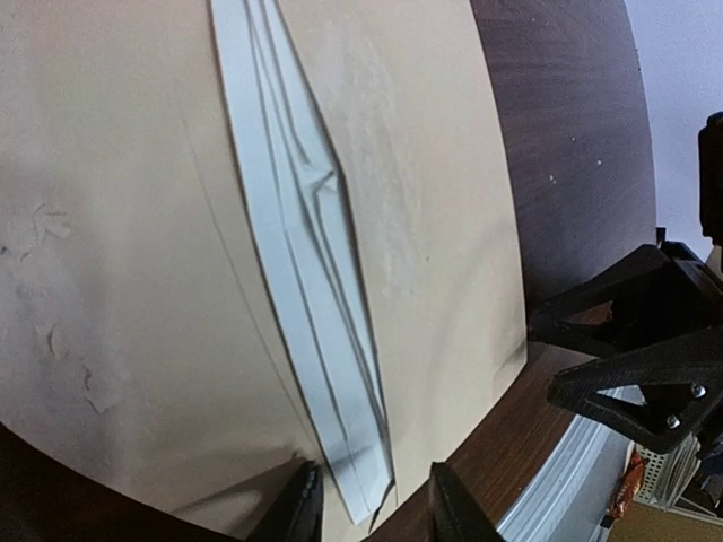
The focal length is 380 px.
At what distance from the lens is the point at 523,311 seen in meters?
0.164

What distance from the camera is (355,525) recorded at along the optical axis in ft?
0.348

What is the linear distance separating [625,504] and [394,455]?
2.552 feet

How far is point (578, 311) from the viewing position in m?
0.157

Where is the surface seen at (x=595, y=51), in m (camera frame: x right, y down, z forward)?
(0.187, -0.192, 0.238)

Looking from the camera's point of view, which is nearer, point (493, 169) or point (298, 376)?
point (298, 376)

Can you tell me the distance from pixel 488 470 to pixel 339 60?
0.179 meters

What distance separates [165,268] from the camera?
0.064 m

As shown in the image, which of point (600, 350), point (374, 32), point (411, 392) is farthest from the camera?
point (600, 350)

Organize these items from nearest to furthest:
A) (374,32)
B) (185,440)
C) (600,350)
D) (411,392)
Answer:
(185,440) → (374,32) → (411,392) → (600,350)

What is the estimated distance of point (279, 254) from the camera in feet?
0.265

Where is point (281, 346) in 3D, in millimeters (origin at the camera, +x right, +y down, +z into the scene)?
(-20, 14, 83)

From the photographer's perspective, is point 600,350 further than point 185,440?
Yes

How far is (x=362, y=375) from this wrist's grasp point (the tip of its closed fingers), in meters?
0.029

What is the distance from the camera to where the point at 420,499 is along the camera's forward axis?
0.129 m

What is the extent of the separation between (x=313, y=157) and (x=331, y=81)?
0.021 metres

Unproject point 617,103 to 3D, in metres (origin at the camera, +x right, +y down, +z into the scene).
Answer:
(0.235, -0.171, 0.284)

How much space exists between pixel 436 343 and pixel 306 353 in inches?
1.94

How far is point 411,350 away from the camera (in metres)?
0.113

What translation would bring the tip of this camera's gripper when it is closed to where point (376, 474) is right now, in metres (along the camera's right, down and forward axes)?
(0.001, 0.007, 0.016)

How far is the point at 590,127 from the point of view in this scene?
8.67 inches

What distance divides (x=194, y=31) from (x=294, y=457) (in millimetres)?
101

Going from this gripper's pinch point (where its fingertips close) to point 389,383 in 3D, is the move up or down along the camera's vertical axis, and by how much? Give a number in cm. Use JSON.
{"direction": "up", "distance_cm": 2.4}

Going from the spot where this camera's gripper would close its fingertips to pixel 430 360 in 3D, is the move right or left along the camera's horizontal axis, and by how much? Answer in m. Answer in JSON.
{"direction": "right", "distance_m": 0.018}

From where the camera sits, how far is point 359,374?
0.100 m

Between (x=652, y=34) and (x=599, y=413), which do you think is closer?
(x=599, y=413)

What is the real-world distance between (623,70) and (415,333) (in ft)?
1.373
